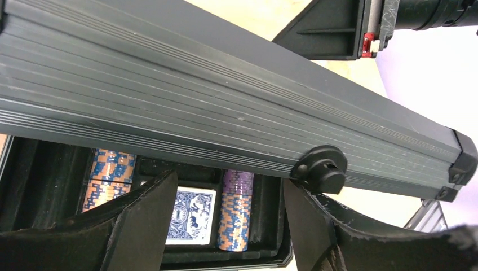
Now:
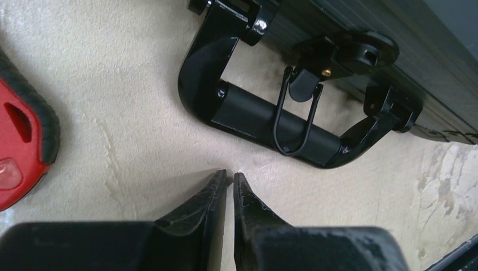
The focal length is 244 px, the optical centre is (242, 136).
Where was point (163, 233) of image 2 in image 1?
on the gripper
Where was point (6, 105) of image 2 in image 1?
out of view
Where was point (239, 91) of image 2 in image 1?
out of view
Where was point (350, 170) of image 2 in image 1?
out of view
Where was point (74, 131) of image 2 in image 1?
out of view
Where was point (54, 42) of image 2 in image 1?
out of view
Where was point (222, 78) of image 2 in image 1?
out of view
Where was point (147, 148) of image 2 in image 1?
out of view
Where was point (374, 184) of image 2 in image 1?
out of view
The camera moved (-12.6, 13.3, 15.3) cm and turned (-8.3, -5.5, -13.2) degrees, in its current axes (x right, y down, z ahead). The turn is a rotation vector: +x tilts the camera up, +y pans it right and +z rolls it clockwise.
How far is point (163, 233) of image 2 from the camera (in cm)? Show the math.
In image 1: it moves with the camera, so can't triangulate
Estimated depth ≈ 4.0 cm
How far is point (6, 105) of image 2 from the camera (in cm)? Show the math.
In image 1: out of view, so can't triangulate
Estimated depth ≈ 9.1 cm
